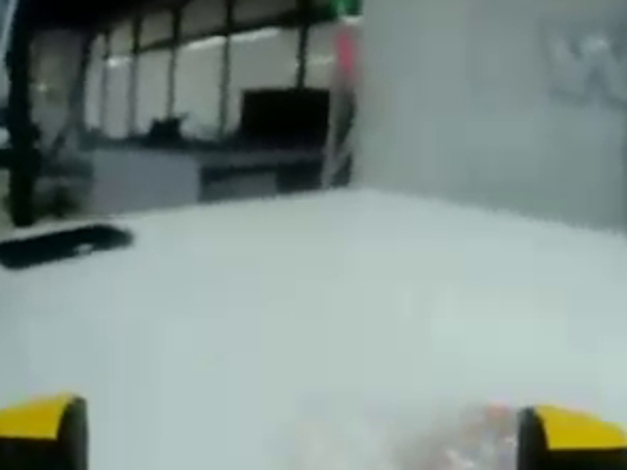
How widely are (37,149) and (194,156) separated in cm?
148.9

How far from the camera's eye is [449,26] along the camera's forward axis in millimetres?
2451

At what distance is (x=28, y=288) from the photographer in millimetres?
355

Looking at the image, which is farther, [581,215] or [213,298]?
[581,215]

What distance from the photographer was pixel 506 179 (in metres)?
2.445

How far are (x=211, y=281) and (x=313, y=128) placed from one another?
8.984 feet

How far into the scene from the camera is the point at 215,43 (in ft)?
13.614

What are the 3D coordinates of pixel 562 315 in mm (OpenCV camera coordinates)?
(238, 81, 382)

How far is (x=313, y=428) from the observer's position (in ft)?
0.740

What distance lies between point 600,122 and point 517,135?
0.513m

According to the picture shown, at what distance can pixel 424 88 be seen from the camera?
2.605 meters

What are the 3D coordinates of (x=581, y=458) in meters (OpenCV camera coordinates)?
(0.058, 0.049, 0.077)

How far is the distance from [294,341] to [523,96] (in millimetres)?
2526

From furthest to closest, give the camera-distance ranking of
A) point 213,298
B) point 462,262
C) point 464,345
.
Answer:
point 462,262, point 213,298, point 464,345

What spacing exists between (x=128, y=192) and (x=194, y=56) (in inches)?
99.56

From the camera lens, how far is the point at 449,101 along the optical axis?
8.358ft

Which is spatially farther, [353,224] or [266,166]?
[266,166]

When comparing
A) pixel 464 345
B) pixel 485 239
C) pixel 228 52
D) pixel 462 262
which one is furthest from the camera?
pixel 228 52

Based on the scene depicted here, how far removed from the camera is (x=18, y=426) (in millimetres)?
81

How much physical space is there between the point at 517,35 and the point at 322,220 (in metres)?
2.255

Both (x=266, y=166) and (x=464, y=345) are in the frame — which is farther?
(x=266, y=166)

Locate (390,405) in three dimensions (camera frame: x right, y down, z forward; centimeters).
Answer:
(4.5, 10.0, 24.9)

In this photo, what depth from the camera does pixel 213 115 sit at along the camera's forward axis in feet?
14.136
